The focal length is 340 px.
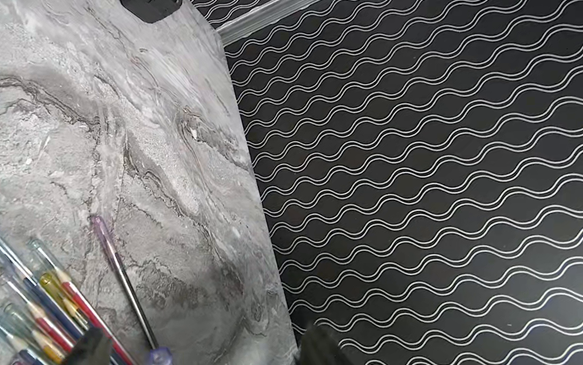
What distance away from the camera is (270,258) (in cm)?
74.0

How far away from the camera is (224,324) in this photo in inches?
18.23

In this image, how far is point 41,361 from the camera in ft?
0.637

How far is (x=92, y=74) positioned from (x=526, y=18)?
0.807 metres

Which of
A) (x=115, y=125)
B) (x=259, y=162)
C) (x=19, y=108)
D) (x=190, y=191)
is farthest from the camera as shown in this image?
(x=259, y=162)

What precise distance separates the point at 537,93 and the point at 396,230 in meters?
0.340

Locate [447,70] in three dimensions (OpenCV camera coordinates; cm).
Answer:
(30.3, -21.8, 78.3)

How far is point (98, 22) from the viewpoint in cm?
33.5

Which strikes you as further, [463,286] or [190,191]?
[463,286]

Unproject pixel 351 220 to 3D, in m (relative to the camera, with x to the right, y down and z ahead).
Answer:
(0.117, 0.072, 0.797)

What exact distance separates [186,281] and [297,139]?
51.1cm

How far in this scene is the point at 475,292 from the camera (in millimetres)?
743

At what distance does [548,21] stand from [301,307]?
0.708 meters

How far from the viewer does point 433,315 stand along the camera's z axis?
0.755 meters

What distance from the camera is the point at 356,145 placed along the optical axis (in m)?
0.808

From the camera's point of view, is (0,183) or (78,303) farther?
(78,303)

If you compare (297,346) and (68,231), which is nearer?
(68,231)

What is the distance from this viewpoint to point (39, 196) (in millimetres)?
216

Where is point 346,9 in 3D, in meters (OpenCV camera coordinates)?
(0.123, -0.386, 0.843)

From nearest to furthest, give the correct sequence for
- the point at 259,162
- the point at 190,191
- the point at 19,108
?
1. the point at 19,108
2. the point at 190,191
3. the point at 259,162

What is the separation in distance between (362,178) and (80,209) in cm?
63.1

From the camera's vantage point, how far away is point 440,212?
0.761m

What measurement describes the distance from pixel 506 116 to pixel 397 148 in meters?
0.188
